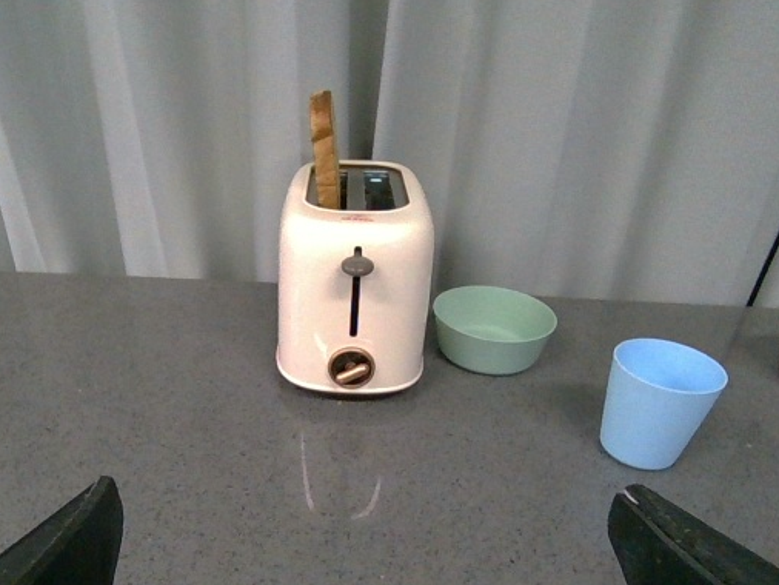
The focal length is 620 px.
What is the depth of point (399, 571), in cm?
39.4
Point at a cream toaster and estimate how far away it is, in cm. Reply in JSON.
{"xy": [356, 260], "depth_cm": 46.0}
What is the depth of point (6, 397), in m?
0.56
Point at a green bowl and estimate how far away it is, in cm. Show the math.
Pixel: (513, 327)
Edge pixels: (437, 330), (553, 330)
Size in pixels = 553 - 437 = 116 px
Actual size: about 11.4 cm
Distance = focal length * actual size / size in pixels = 620 * 11.4 / 116 = 60.9 cm
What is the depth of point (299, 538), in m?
0.42
